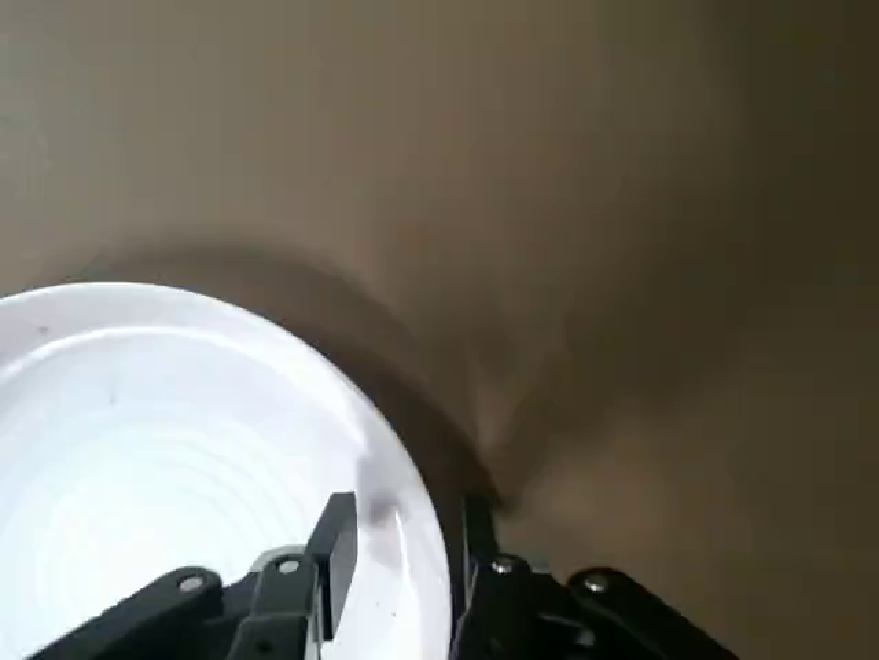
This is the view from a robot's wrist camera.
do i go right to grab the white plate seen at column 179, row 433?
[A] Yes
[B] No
[B]
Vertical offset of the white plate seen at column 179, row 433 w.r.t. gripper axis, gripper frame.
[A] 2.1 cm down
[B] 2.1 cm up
[B]
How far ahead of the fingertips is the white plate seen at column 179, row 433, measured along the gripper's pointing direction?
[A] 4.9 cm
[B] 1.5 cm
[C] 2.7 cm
[B]
